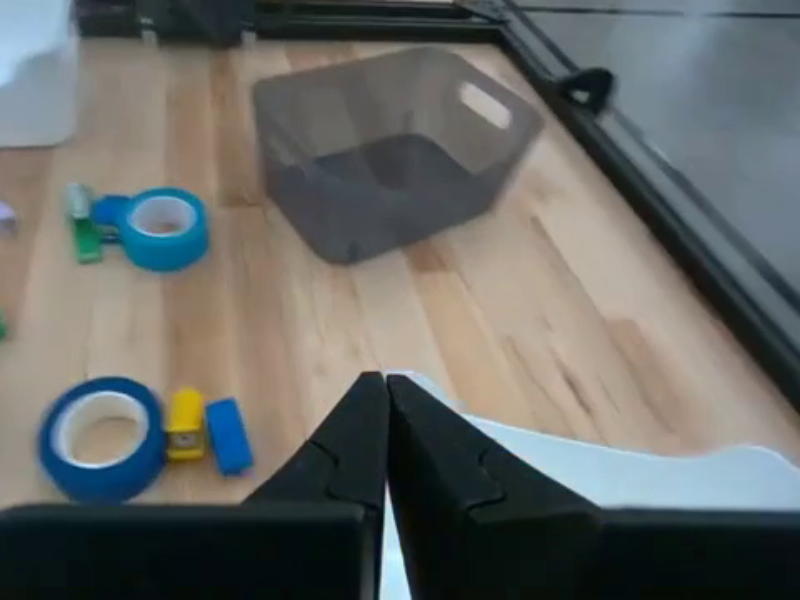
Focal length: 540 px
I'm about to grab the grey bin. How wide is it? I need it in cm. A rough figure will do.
22 centimetres.

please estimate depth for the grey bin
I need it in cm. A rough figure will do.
50 centimetres.

